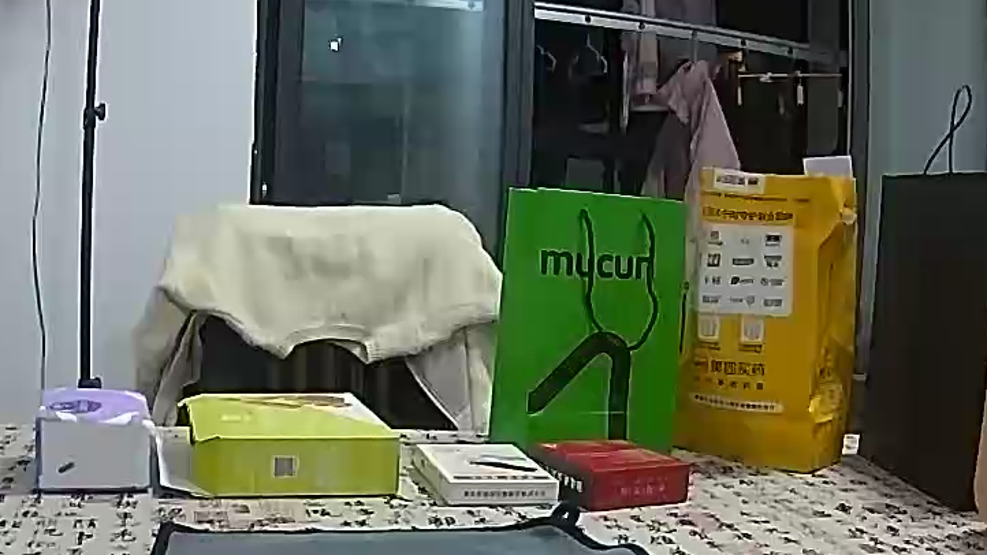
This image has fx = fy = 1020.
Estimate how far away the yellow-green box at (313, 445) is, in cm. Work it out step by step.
Actual size ≈ 17.3 cm
Edge pixels: (189, 445), (398, 445)
Size in pixels = 398 - 189 = 209 px
Depth = focal length × actual size / size in pixels = 1020 × 17.3 / 209 = 84.4 cm
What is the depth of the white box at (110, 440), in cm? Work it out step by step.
Actual size ≈ 9.9 cm
Edge pixels: (36, 439), (155, 441)
Size in pixels = √((155 - 36)² + (441 - 439)²) = 119 px
Depth = focal length × actual size / size in pixels = 1020 × 9.9 / 119 = 84.9 cm
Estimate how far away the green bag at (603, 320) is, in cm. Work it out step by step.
Actual size ≈ 18.5 cm
Edge pixels: (502, 314), (681, 326)
Size in pixels = √((681 - 502)² + (326 - 314)²) = 179 px
Depth = focal length × actual size / size in pixels = 1020 × 18.5 / 179 = 105.4 cm
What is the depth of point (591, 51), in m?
3.281
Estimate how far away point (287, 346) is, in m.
1.784
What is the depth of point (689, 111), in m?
3.074
